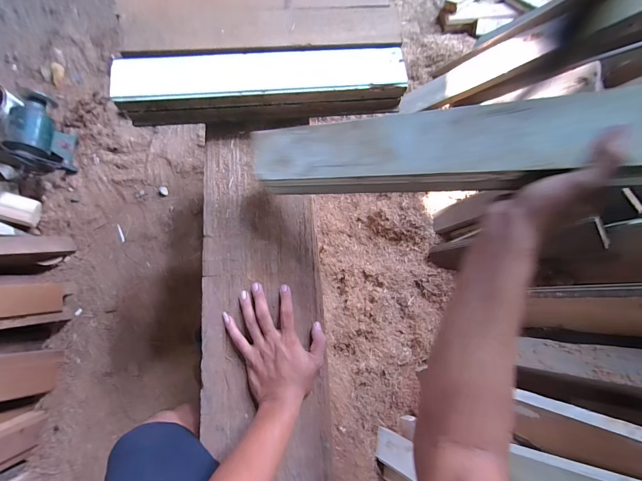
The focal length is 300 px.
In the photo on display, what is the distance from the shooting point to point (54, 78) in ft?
4.269

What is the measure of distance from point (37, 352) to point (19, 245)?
1.236 ft

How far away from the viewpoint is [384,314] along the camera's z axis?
93.9cm

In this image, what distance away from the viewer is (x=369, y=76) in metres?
0.539

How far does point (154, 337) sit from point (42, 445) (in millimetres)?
461

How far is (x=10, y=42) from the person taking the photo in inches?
52.81

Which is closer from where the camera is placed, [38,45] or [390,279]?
[390,279]

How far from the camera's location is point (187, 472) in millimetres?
424

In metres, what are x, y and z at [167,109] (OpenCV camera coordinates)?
(-0.272, -0.234, 0.538)

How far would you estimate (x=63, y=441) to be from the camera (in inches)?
39.90

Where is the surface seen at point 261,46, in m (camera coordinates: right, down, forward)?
(-0.106, -0.345, 0.537)

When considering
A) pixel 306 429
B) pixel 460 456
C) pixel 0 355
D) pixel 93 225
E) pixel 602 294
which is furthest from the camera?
pixel 93 225

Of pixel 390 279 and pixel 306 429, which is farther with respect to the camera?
pixel 390 279

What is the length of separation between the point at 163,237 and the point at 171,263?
0.377 feet

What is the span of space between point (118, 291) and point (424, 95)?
1.374 metres

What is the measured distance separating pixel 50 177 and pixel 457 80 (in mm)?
1575

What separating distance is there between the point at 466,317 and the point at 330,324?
650 millimetres

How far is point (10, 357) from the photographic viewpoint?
3.266ft

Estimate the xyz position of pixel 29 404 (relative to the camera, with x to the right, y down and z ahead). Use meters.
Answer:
(-1.004, 0.566, 1.040)

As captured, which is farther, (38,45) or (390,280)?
(38,45)

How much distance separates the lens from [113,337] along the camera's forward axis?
3.603 feet

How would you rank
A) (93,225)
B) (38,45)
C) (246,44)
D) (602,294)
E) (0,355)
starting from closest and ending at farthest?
1. (246,44)
2. (602,294)
3. (0,355)
4. (93,225)
5. (38,45)

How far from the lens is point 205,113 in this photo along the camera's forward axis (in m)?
0.547
